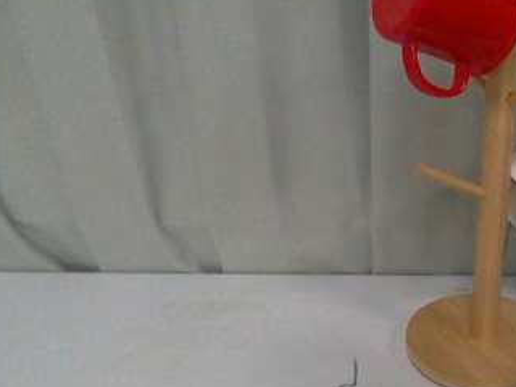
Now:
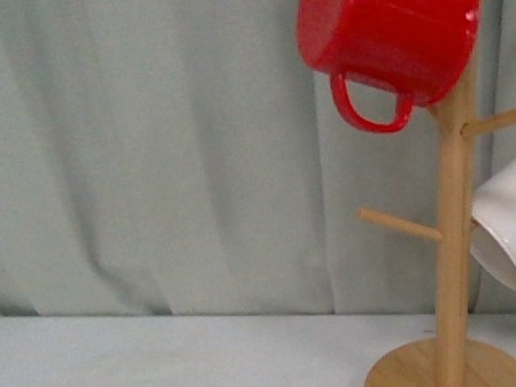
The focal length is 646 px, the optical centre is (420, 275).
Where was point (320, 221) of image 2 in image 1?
[366, 186]
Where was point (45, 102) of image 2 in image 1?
[128, 72]
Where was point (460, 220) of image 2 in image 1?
[502, 179]
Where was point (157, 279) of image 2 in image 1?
[214, 238]
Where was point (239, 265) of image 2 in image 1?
[290, 225]
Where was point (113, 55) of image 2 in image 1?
[194, 30]
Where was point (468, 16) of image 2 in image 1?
out of view
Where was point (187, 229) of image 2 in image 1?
[247, 191]
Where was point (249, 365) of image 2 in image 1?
[298, 315]
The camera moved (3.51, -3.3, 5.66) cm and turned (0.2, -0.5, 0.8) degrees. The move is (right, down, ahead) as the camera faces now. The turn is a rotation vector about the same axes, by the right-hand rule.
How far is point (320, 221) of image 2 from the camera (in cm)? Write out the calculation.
In image 1: (366, 186)
Lens distortion: small
Without the rotation = (366, 186) rotated by (-0.2, 0.5, -0.8) degrees = (370, 189)
Parallax in x = 370 - 320 = 50 px
Pixels from centre = 370 - 420 = -50 px
Depth = (focal length * move right - pixels from centre * move ahead) / parallax = (646 * 3.51 - (-50) * 5.66) / 50 = (2267.46 - (-283)) / 50 = 2550.46 / 50 = 51.0 cm
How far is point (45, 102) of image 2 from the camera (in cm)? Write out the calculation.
In image 1: (128, 72)
Lens distortion: small
Without the rotation = (128, 72) rotated by (-0.2, 0.5, -0.8) degrees = (132, 79)
Parallax in x = 132 - 45 = 87 px
Pixels from centre = 132 - 420 = -288 px
Depth = (focal length * move right - pixels from centre * move ahead) / parallax = (646 * 3.51 - (-288) * 5.66) / 87 = (2267.46 - (-1630.08)) / 87 = 3897.54 / 87 = 44.8 cm
